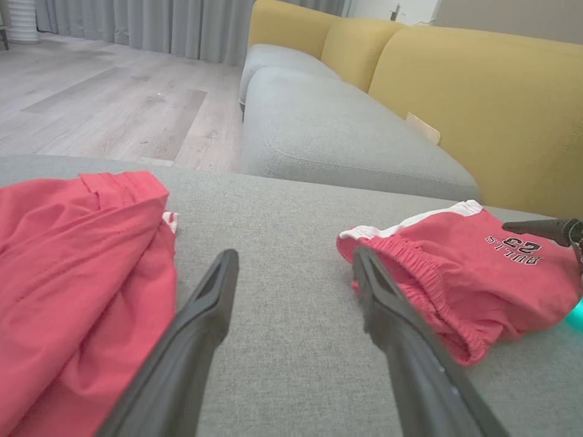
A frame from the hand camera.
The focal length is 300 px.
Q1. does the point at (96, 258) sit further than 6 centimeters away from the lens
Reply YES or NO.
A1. YES

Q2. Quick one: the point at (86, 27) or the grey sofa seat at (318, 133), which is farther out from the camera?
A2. the point at (86, 27)

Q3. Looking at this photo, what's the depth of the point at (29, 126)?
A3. ~118.9 centimeters

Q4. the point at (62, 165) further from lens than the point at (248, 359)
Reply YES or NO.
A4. YES

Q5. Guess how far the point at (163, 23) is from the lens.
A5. ~303.8 centimeters

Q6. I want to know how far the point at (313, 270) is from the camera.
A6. ~25.6 centimeters

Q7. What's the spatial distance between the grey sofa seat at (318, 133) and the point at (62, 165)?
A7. ~48.3 centimeters

